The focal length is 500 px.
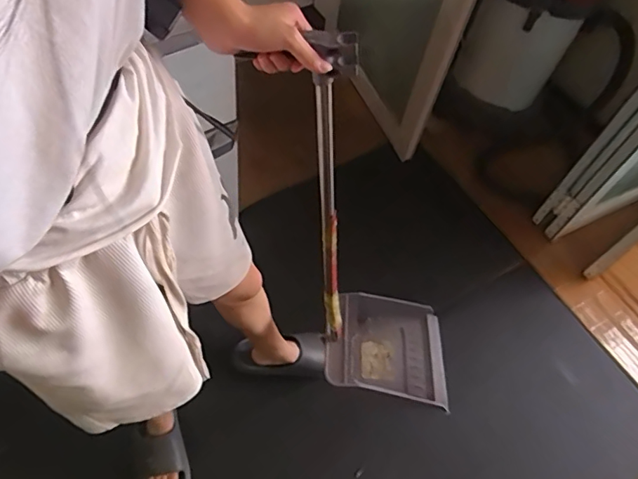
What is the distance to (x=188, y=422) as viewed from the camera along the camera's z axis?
120.9 centimetres

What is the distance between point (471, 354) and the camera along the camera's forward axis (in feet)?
4.619

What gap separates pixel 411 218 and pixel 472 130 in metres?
0.406

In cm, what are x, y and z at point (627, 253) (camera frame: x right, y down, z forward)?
(92.8, 4.1, 161.3)

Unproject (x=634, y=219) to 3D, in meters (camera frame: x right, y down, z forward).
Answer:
(0.945, -0.060, 1.604)

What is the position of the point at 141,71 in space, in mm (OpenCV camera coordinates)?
(-161, -151, 444)

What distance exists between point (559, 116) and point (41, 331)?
6.123 ft

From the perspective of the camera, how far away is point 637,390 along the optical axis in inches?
55.11

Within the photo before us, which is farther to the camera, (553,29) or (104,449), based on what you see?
(553,29)

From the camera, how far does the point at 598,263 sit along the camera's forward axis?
156.9cm

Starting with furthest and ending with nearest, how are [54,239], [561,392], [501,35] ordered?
[501,35], [561,392], [54,239]

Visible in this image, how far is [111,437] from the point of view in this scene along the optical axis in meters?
1.144

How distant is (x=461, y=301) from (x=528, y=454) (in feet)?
1.415

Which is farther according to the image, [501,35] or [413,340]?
[501,35]

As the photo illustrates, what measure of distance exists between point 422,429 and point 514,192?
2.820 ft

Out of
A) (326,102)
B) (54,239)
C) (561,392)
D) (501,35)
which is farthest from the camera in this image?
(501,35)

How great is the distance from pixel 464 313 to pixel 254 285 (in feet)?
2.641

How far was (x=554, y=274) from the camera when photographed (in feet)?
5.128

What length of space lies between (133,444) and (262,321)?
428mm

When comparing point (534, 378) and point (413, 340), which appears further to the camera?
point (534, 378)

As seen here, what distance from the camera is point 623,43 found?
5.091ft

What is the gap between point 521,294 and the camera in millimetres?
1531

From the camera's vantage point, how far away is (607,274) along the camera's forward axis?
5.174ft
